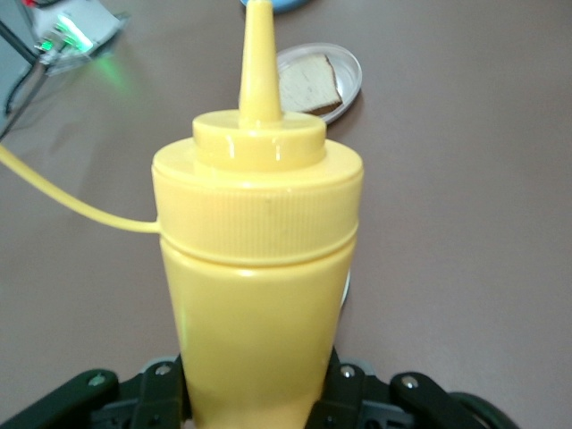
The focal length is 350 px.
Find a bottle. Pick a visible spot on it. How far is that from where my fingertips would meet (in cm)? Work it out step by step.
Where the fingertips would meet: pixel (265, 341), depth ≈ 16.4 cm
Bottle: pixel (256, 194), depth ≈ 7.5 cm
Ahead = object depth - fingertip depth = 7.5 - 16.4 = -8.9 cm
Right of the fingertips ≈ 0.4 cm
Down from the fingertips ≈ -6.4 cm
Total distance = √(ahead² + right² + down²) = √((-8.9)² + 0.4² + (-6.4)²) = 11.0 cm
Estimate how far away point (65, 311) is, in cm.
47.4
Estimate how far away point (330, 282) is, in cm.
9.3
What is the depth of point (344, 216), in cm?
8.6
